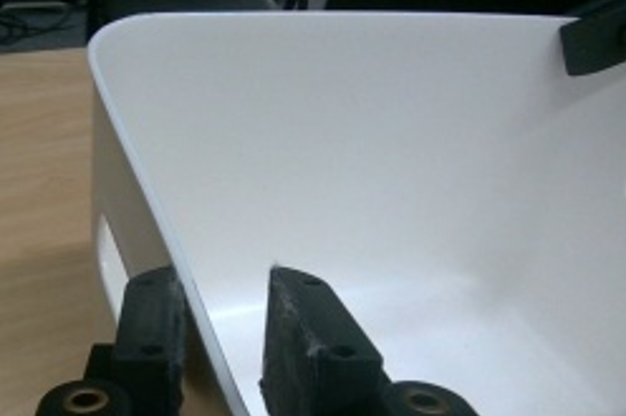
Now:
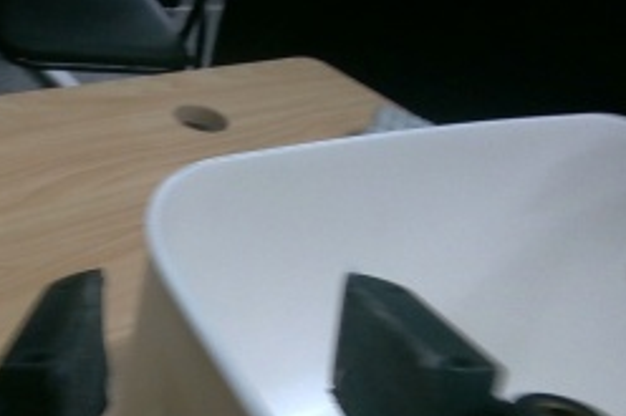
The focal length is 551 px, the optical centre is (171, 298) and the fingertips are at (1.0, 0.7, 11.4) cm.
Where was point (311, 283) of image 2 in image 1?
[281, 170]
